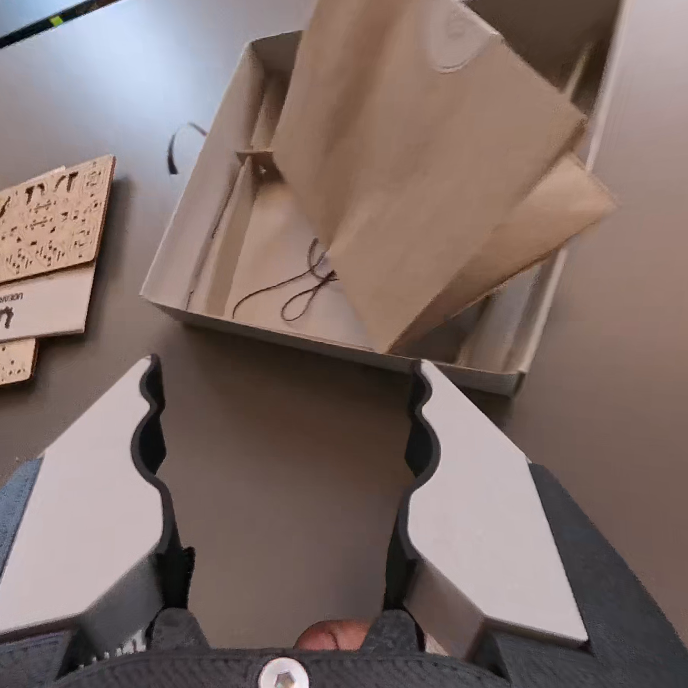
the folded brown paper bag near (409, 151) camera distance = 6.6 in
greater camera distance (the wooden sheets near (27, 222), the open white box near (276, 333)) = The wooden sheets
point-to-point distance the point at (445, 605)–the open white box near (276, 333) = 5.8 in
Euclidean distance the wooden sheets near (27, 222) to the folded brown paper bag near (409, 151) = 11.9 in
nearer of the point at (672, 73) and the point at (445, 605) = The point at (445, 605)
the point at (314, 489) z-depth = 7.4 in
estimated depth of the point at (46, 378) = 10.3 in
